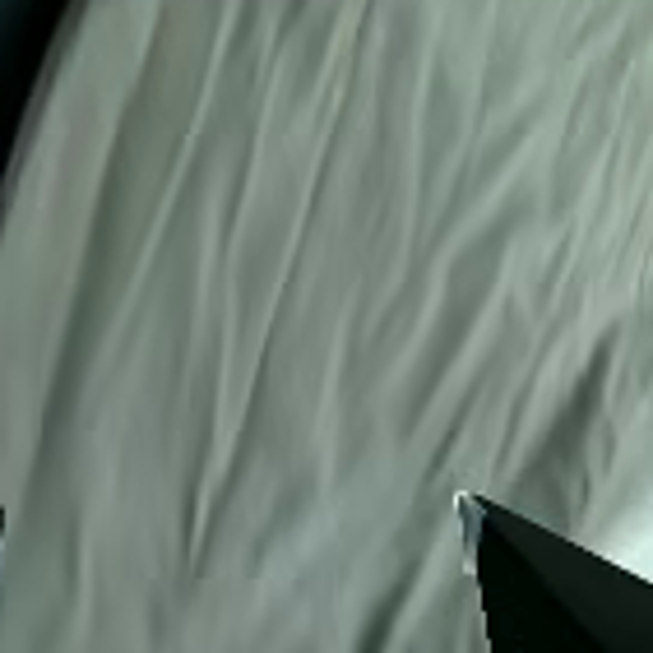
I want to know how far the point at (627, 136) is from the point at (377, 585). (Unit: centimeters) ~23.1 centimeters
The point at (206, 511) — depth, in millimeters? ~399 millimeters
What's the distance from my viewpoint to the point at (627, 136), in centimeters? ~51.5 centimeters
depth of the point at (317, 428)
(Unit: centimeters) ~43.0 centimeters
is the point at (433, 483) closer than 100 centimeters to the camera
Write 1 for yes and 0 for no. 1
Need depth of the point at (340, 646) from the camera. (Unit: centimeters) ~49.2 centimeters
